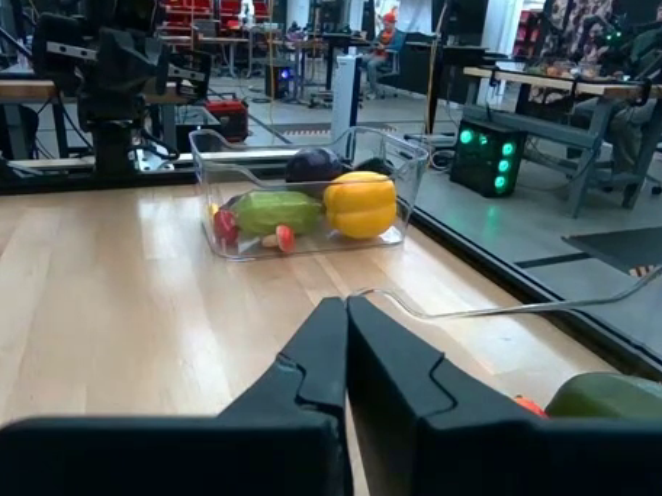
(1) Does pixel [494, 55] appear closer to the camera than pixel [597, 406] in this picture?
Solution: no
(2) checking depth order, pixel [627, 161] or pixel [321, 93] nearer the camera?
Solution: pixel [627, 161]
(3) What's the distance to pixel [534, 197] from the camera position in m? No need to be exact.
Solution: 3.9 metres
(4) Compute the depth of pixel [340, 29] in camera coordinates. Measure in m. No need to be exact.
Solution: 5.4 metres
(5) what depth is pixel [66, 348] at
Measure in m. No need to be exact.
Solution: 0.3 metres
